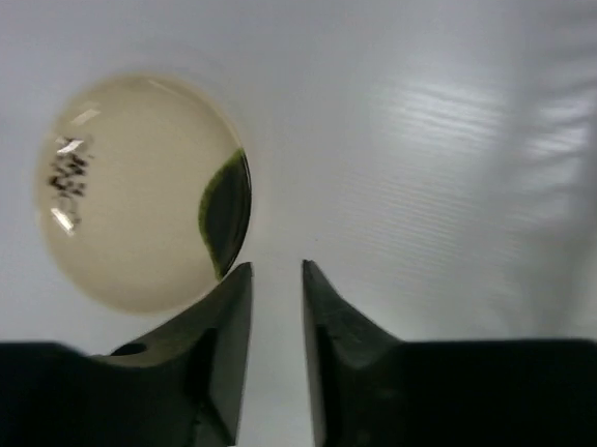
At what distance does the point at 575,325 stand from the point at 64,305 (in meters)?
0.324

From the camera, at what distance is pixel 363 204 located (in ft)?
0.810

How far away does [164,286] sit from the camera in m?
0.264

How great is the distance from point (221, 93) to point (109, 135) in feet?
0.263

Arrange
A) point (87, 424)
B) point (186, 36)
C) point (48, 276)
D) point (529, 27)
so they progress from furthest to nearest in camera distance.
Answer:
point (48, 276) → point (186, 36) → point (529, 27) → point (87, 424)

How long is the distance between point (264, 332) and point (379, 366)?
23.6 centimetres

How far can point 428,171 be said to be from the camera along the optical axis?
24.0cm

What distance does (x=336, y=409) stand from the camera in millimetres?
51

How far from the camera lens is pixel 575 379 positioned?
32 mm

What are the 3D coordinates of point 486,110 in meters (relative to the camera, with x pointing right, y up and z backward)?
(0.107, 0.065, -0.233)

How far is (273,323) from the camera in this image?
0.852 feet

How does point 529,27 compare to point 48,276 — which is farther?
point 48,276

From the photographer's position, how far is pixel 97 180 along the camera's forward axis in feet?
0.880

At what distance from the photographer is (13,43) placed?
272 millimetres

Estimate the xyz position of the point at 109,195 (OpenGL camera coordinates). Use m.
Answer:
(-0.125, 0.019, -0.268)

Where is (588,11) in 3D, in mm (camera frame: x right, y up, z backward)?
(158, 115, -223)

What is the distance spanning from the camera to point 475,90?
234 mm

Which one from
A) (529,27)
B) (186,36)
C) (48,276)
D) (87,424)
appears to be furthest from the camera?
(48,276)

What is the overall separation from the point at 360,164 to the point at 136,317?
17.7 centimetres

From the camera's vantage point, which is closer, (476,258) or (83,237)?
(476,258)

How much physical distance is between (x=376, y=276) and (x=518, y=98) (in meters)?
0.130

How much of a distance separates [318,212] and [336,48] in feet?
0.324

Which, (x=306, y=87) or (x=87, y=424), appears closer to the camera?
(x=87, y=424)
